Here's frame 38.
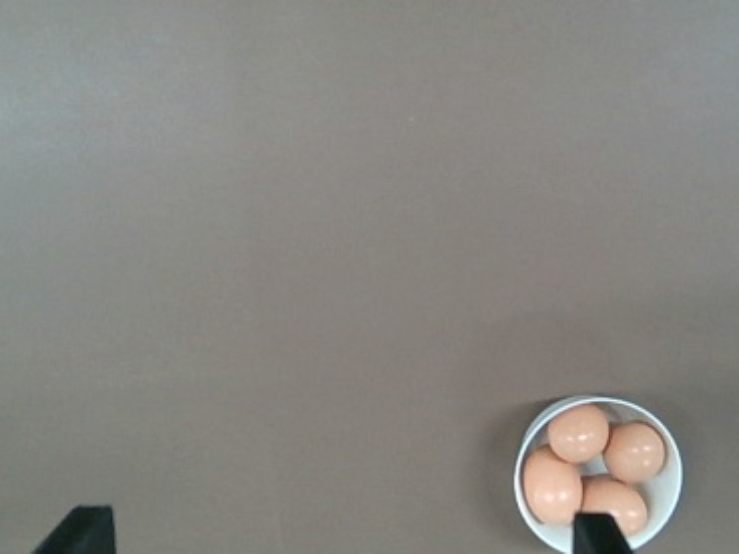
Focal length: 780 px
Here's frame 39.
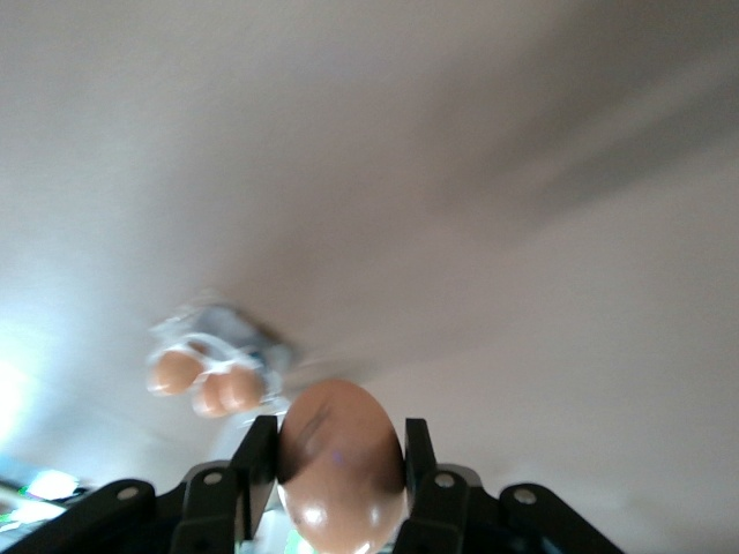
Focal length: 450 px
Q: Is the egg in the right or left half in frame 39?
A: left
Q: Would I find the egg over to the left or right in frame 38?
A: right
